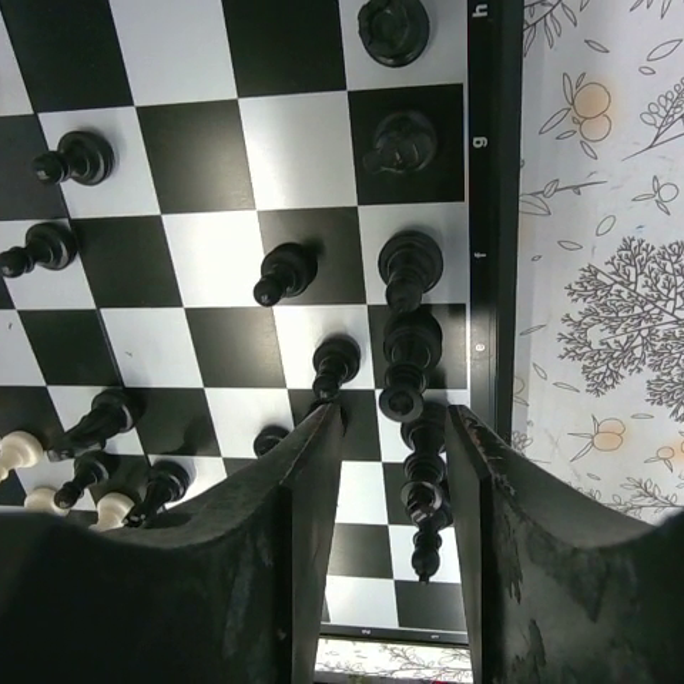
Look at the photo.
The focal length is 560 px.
Prompt: Image-space vertical direction needed to move the white pawn at <22, 449> onto the black pawn at <84, 157>: up or down?
Response: up

Prompt: Is the 3 centimetres opening of the gripper wide enough for the black pawn at <84, 157>?
Response: yes

